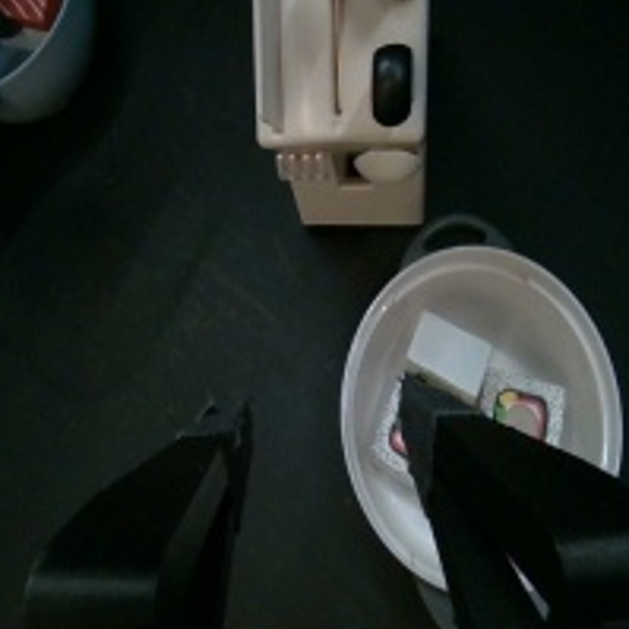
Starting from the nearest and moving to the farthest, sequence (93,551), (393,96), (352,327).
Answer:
(93,551), (393,96), (352,327)

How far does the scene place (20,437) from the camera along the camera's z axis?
1.180 feet

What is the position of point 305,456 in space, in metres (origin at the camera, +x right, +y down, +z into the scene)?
(-0.006, 0.070, 0.321)

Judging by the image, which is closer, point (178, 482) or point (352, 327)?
point (178, 482)

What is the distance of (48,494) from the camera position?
0.346 meters

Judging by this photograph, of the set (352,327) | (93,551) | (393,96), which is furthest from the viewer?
(352,327)

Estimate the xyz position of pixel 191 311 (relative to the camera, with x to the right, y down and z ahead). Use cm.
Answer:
(-9.0, -0.1, 36.0)

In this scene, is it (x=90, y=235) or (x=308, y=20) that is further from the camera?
(x=90, y=235)

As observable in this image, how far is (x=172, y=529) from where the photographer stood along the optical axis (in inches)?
2.53

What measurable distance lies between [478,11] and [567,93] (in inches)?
3.14

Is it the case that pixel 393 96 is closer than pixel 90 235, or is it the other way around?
pixel 393 96

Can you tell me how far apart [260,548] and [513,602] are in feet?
0.810

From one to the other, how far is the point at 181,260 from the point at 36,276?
0.125m

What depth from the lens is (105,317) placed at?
1.219 feet

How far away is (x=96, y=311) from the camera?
0.374m

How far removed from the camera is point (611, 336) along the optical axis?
0.309m

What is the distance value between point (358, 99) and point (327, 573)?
208 mm

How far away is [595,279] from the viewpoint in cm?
32.0

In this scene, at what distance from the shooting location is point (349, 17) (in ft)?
0.844

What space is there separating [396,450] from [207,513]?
231 mm

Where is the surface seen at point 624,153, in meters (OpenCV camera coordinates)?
(0.206, -0.080, 0.336)

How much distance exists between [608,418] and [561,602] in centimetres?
22.6

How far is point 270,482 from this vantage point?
0.320 metres
